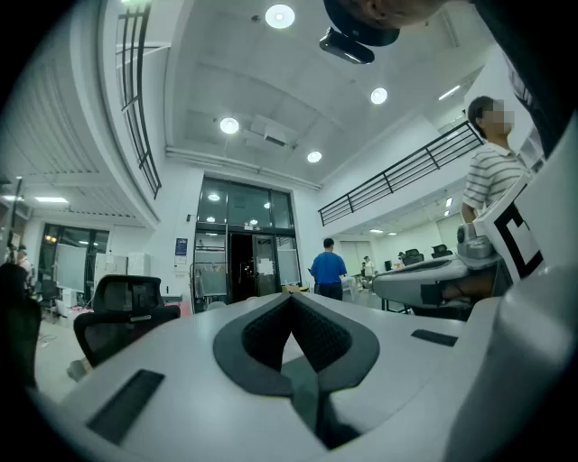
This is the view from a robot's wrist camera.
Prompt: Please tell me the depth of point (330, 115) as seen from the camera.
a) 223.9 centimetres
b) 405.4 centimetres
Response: b

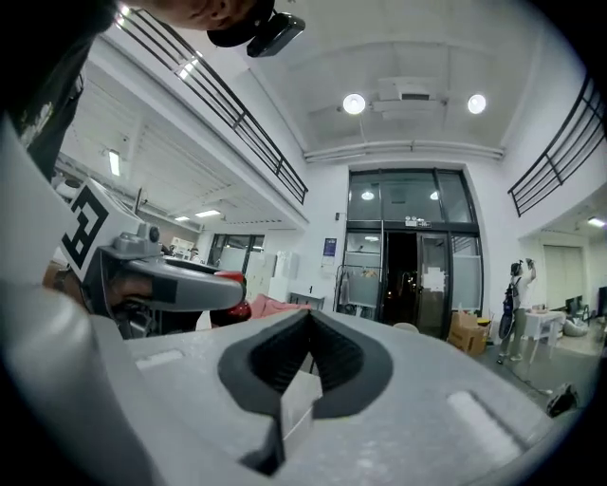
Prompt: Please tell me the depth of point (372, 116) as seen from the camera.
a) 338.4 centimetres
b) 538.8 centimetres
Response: a

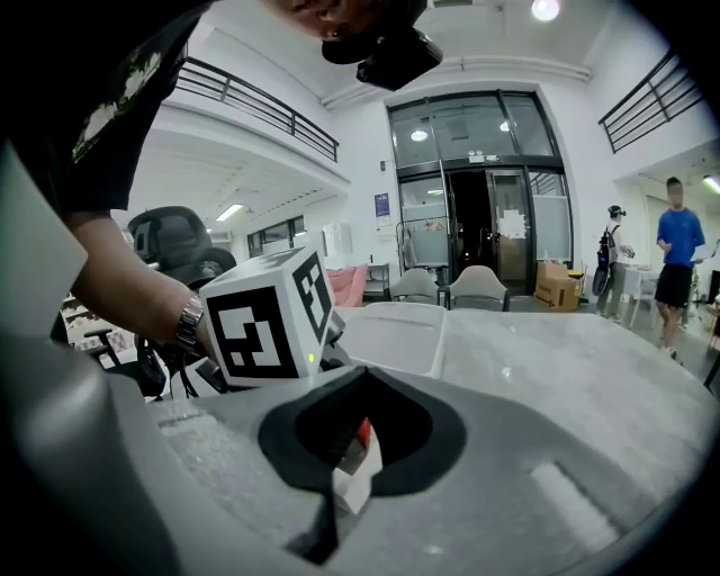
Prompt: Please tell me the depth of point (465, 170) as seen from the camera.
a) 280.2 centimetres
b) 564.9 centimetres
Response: a

